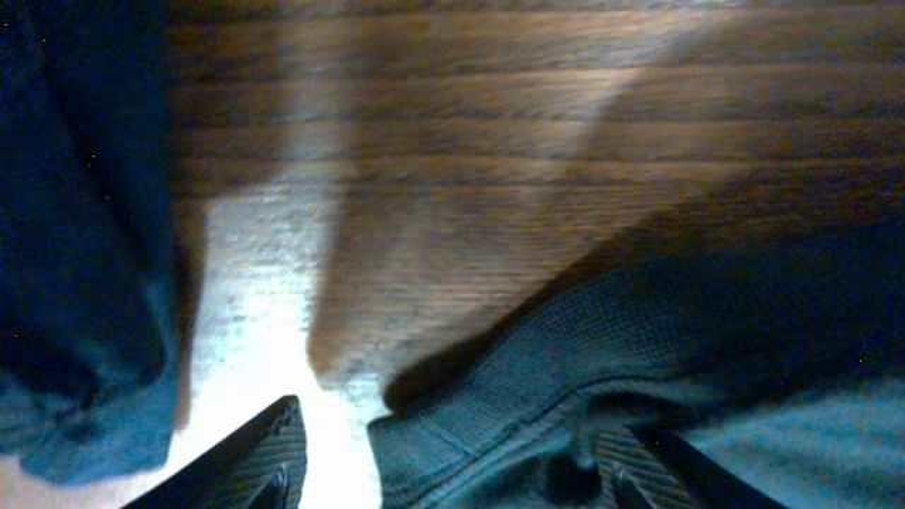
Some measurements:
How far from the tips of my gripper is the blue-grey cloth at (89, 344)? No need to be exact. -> approximately 7 centimeters
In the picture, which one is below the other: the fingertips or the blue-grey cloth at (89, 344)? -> the fingertips
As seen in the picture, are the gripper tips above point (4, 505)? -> yes
